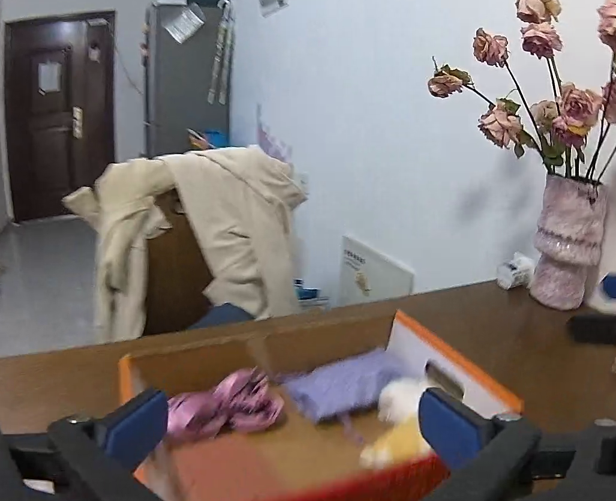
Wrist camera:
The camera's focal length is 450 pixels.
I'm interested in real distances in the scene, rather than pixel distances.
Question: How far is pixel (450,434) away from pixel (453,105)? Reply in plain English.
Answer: The 3D distance between pixel (450,434) and pixel (453,105) comes to 108 cm.

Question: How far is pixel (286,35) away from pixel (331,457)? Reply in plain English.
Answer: The 3D distance between pixel (286,35) and pixel (331,457) comes to 198 cm.

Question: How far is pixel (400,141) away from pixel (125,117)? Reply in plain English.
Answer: The 3D distance between pixel (400,141) and pixel (125,117) comes to 362 cm.

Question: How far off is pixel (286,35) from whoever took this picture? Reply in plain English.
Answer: Pixel (286,35) appears at a camera distance of 195 cm.

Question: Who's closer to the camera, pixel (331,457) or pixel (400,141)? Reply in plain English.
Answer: Depth-wise, of pixel (331,457) and pixel (400,141), the nearer is pixel (331,457).

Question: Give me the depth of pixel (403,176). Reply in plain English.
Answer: From the viewpoint of this photo, pixel (403,176) is 129 cm away.

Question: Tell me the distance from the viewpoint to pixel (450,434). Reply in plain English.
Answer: In this image, the depth of pixel (450,434) is roughly 12 cm.

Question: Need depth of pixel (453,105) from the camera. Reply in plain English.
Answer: The distance from the camera to pixel (453,105) is 106 cm.

